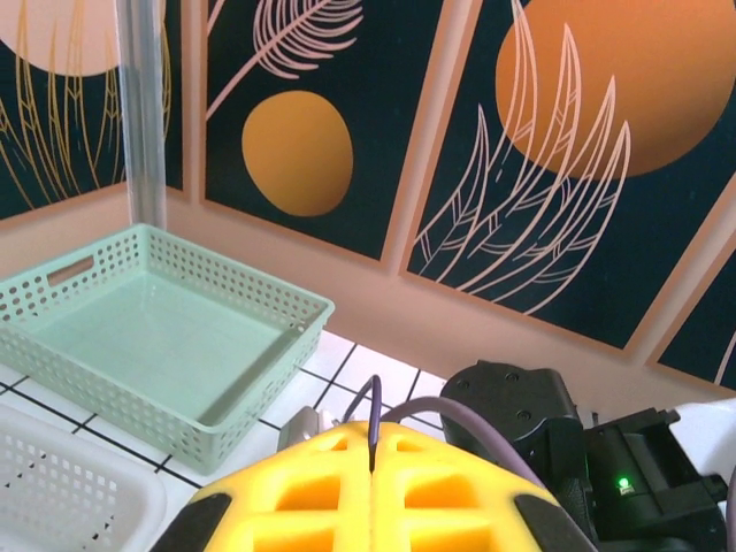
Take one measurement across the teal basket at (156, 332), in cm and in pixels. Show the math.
Actual size ~ 33.1 cm
Opposite edges: (45, 264), (277, 393)
Size in the image = sqrt((277 - 45)**2 + (393 - 264)**2) = 265 px
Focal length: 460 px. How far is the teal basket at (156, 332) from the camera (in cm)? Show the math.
Distance from the camera = focal length * actual size / size in the image = 460 * 33.1 / 265 = 57.5 cm
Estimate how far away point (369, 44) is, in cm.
54.9
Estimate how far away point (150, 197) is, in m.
0.753
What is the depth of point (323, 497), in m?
0.072
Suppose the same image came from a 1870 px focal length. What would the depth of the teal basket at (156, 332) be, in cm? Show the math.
Distance from the camera = focal length * actual size / size in the image = 1870 * 33.1 / 265 = 233.6 cm
